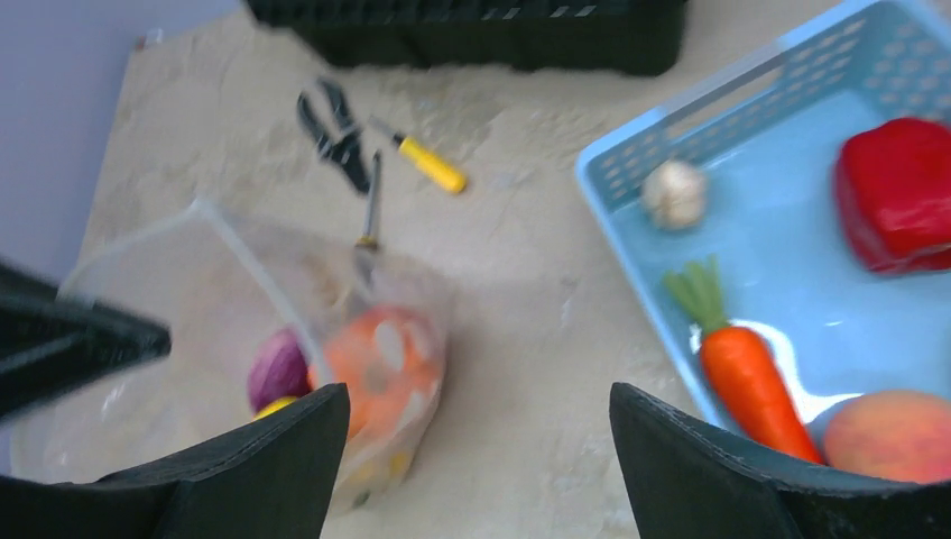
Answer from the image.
the carrot forward distance from tips along the approach axis = 3.7in.
finger-to-yellow-handled screwdriver gap = 13.5in.
jaw tips to the beige garlic bulb forward along the approach axis = 8.0in.
fingertip-to-beige garlic bulb lateral offset = 5.4in right.
